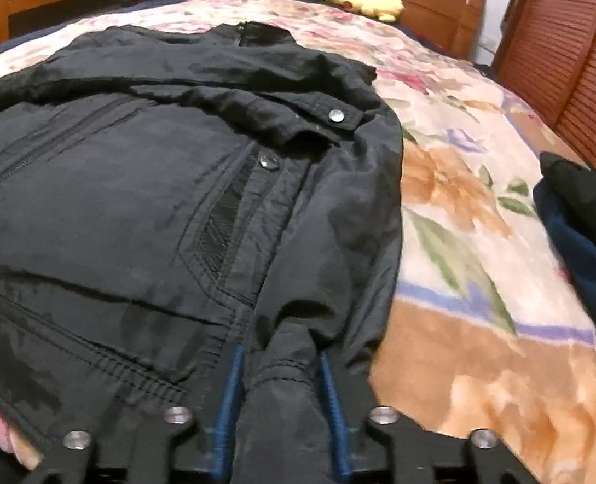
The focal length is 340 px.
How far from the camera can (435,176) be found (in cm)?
31.7

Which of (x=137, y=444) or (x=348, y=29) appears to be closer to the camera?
(x=137, y=444)

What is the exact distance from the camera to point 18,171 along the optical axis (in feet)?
0.509

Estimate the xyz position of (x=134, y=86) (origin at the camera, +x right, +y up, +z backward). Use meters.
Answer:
(-0.159, 0.159, -0.284)

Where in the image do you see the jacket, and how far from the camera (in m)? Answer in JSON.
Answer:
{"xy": [96, 210], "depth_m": 0.144}

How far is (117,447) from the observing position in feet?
0.197

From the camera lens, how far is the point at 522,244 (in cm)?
27.0

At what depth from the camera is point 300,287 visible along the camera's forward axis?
0.138 m

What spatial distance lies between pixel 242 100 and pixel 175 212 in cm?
13.8

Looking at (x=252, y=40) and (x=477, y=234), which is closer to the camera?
(x=477, y=234)

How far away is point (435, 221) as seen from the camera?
252 millimetres

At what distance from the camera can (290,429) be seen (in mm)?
86

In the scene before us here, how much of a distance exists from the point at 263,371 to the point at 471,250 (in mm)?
200

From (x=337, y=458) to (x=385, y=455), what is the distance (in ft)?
0.036

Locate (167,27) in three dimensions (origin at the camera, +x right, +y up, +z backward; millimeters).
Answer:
(-304, 529, -653)

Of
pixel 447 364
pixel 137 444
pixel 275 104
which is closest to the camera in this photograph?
pixel 137 444

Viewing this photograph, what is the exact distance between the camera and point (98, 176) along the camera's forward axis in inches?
6.45

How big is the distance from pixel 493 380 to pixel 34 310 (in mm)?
220
